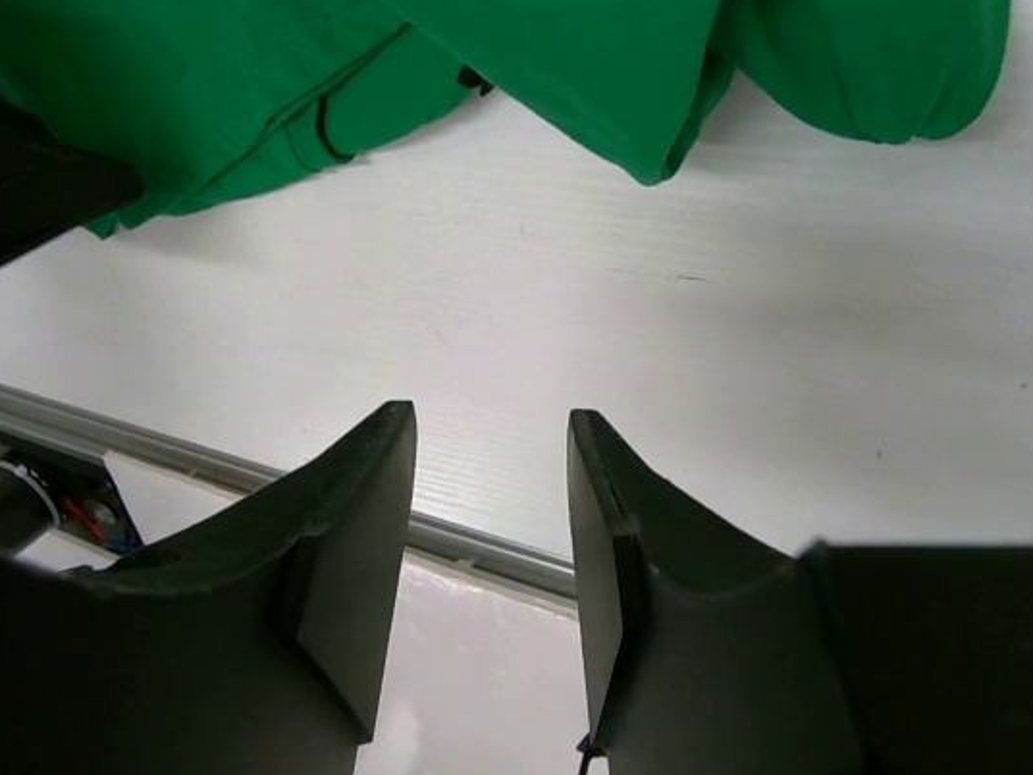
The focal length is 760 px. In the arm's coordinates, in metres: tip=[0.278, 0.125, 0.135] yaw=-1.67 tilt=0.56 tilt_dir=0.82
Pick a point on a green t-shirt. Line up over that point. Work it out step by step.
Green t-shirt: at (482, 2)
Going straight down, the gripper lands at: (675, 210)
Gap right in the image ≈ -0.028 m
Gap up in the image ≈ 0.070 m
Image right, in the arm's axes = (cos(yaw), sin(yaw)) = (cos(-1.67), sin(-1.67)) = (-0.099, -0.995)
Image up, in the arm's axes = (-sin(yaw), cos(yaw)) = (0.995, -0.099)
Move = gap right * image right + gap up * image up = -0.028 * (-0.099, -0.995) + 0.070 * (0.995, -0.099) = (0.072, 0.021) m
New position = tip + move = (0.278, 0.125) + (0.072, 0.021) = (0.350, 0.146) m
Distance to move = sqrt(0.072^2 + 0.021^2) = 0.075 m
Already lined up (within 0.02 m)? 0.075 >= 0.02, so no
